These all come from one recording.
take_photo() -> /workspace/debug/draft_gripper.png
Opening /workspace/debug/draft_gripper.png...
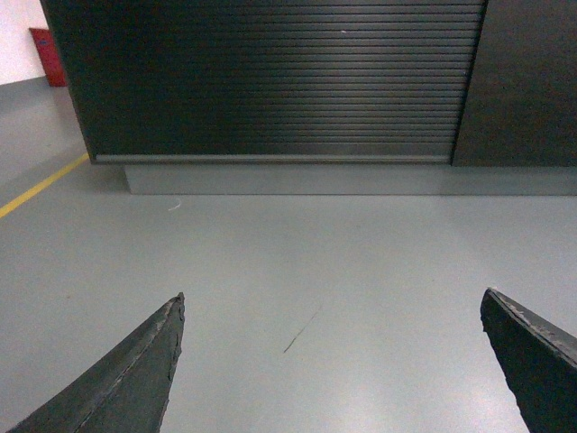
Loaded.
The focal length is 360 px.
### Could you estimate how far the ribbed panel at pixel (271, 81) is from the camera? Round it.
121 centimeters

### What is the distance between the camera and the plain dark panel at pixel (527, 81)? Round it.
116 centimeters

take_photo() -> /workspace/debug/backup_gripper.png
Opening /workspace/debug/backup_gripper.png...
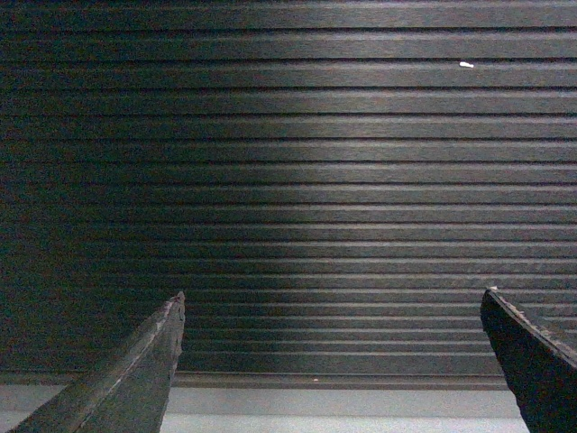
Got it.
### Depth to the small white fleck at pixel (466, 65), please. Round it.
31 centimeters

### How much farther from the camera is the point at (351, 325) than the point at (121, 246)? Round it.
7 centimeters

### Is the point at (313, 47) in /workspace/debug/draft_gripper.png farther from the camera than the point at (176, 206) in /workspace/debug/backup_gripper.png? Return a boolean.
True

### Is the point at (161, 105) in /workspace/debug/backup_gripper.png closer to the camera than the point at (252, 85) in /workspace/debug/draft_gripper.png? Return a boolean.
True

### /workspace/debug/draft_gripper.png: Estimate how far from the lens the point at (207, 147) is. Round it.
132 centimeters

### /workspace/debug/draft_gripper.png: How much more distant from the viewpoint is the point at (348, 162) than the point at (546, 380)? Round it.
126 centimeters

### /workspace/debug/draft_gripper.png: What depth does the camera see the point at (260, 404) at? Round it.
69 centimeters

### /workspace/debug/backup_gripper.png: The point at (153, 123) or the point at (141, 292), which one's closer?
The point at (153, 123)

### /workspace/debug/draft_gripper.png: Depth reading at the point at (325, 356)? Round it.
78 centimeters

